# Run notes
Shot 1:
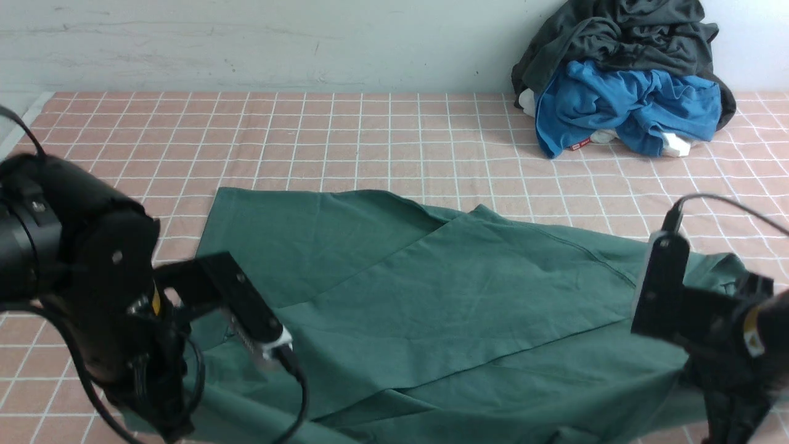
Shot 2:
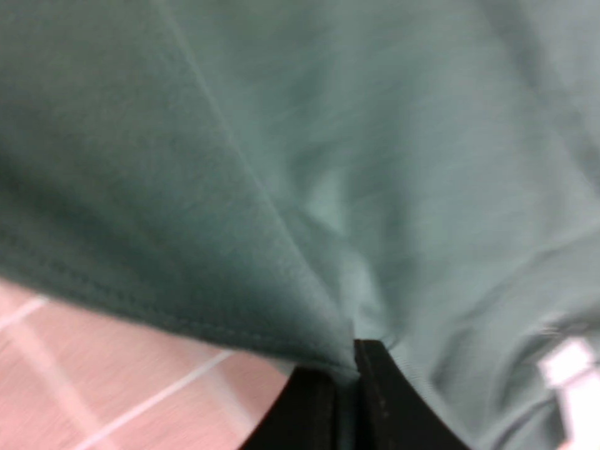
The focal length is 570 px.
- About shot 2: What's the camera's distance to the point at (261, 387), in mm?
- approx. 210 mm
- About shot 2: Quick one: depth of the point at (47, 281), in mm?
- approx. 175 mm
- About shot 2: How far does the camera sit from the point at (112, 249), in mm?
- approx. 177 mm
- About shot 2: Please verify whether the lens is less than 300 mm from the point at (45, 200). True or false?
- true
